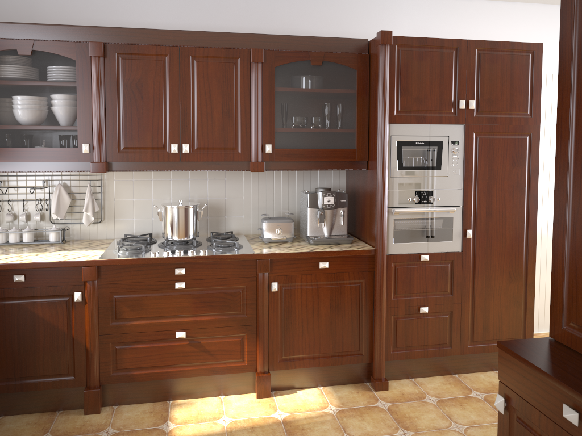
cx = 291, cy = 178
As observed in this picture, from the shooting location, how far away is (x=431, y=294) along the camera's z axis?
3004mm

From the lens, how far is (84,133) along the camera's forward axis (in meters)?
2.67

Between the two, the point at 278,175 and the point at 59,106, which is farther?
the point at 278,175

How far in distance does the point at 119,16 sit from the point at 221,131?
3.43ft

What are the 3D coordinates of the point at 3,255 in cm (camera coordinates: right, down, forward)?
(-153, 41, 268)

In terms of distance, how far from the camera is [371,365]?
297cm

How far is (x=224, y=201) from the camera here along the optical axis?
330 centimetres

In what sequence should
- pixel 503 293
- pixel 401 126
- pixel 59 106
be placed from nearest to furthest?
pixel 59 106 < pixel 401 126 < pixel 503 293

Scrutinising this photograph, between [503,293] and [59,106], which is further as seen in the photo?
[503,293]

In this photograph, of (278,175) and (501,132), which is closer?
(501,132)

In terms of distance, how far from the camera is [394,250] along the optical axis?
2.94 m

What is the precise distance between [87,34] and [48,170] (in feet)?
2.45

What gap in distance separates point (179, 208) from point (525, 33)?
9.03 feet

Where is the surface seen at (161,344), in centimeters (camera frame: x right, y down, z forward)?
(-70, 90, 271)

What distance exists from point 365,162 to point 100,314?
5.58 feet

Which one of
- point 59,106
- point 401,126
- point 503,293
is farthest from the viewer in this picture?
point 503,293

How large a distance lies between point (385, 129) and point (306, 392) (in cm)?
155

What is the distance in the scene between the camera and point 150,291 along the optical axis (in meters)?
2.68

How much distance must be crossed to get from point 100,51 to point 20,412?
1924 mm

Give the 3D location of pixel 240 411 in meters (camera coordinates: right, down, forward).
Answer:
(-0.27, 1.23, 2.65)

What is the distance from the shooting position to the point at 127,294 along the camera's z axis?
105 inches

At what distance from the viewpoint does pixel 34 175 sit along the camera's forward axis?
3.04m

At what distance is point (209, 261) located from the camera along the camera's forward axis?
8.94ft
